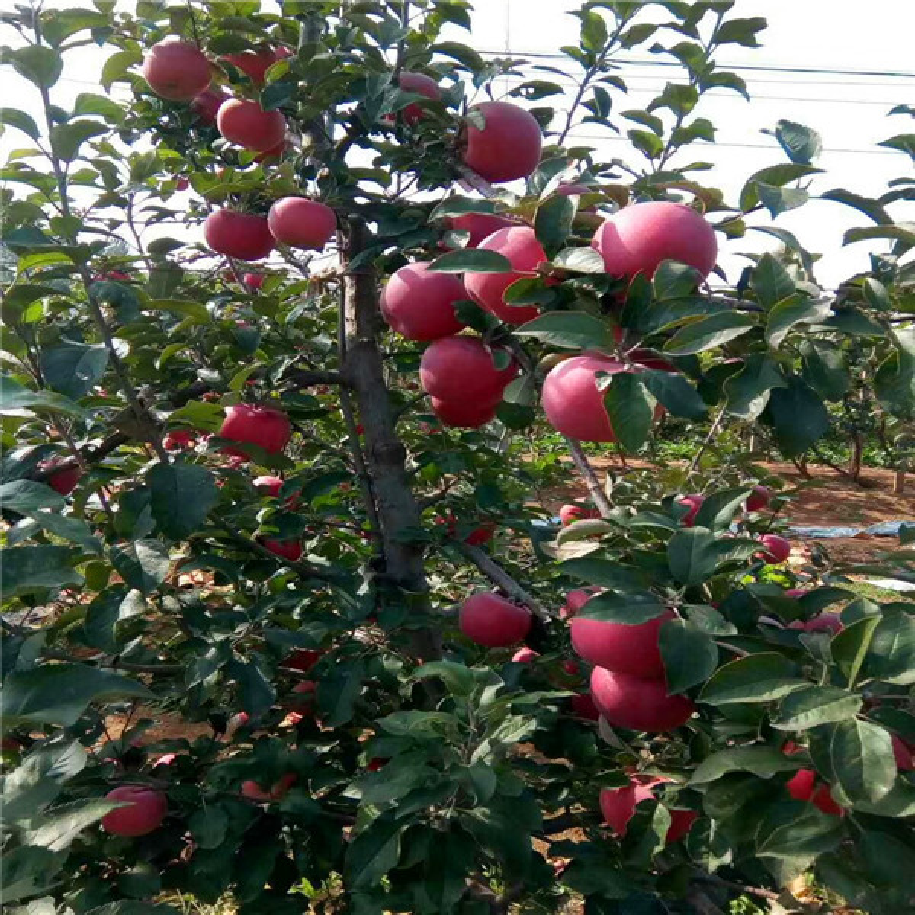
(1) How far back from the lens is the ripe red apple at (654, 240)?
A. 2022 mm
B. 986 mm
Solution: B.
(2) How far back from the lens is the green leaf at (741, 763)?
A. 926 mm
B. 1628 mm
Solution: A.
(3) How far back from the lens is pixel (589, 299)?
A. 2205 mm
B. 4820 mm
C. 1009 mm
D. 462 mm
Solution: C.
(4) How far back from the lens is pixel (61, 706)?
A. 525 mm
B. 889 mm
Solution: B.
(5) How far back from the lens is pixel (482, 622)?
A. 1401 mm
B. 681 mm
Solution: A.
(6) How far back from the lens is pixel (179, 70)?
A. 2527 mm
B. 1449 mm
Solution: B.
